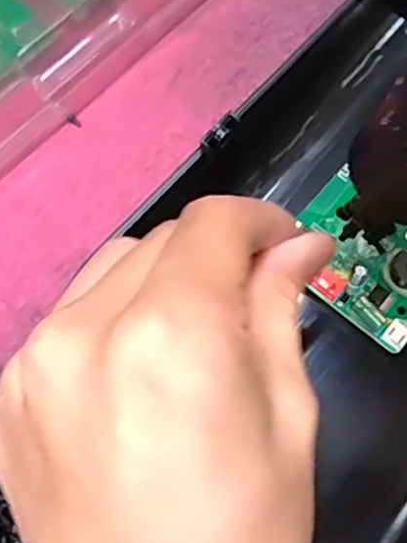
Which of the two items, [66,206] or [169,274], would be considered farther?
[66,206]

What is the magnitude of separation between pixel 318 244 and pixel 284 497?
73 millimetres

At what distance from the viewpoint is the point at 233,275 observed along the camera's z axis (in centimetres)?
14.2

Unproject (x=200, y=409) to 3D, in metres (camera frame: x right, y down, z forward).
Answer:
(0.000, 0.026, 0.124)

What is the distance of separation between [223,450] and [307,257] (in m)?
0.07

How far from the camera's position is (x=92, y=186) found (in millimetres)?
265

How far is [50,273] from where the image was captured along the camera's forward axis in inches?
10.06

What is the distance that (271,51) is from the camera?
28.7cm

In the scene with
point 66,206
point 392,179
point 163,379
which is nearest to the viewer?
point 163,379

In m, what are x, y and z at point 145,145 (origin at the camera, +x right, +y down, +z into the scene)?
(-0.023, -0.052, 0.271)

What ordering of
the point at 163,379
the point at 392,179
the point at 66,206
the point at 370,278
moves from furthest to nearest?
the point at 66,206 > the point at 370,278 > the point at 392,179 > the point at 163,379

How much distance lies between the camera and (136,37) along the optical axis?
11.28 inches

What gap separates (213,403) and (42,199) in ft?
0.54

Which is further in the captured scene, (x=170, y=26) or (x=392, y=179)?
(x=170, y=26)

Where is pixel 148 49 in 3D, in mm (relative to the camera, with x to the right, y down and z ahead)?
(-24, -97, 287)

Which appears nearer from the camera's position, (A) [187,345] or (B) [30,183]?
(A) [187,345]

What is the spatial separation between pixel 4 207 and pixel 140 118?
0.214ft

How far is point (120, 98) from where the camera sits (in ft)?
0.92

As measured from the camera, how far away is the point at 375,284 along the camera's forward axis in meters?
0.24

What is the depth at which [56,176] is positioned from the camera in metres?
0.27

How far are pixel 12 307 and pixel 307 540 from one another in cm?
14.5

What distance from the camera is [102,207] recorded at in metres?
0.26

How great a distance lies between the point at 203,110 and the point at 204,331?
6.73 inches
